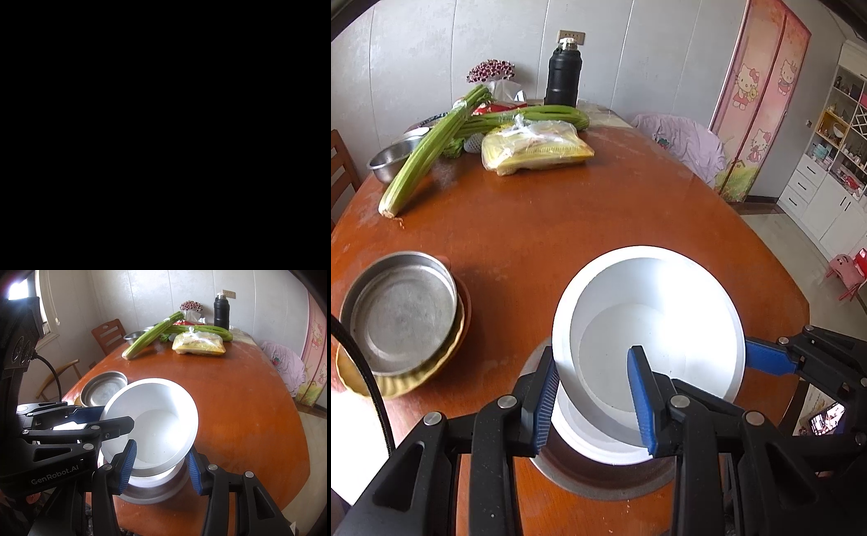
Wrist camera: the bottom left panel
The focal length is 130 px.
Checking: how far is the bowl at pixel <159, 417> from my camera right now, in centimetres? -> The camera is 16.5 cm from the bowl at pixel <159, 417>.
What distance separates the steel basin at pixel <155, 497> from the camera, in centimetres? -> About 13.3 cm.
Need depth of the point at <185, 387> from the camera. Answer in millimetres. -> Approximately 333 mm.
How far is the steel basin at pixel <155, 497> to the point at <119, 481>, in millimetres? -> The distance is about 96 mm.
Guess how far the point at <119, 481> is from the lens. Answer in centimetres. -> 6.6 cm or so.
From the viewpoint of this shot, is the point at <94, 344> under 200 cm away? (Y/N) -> Y
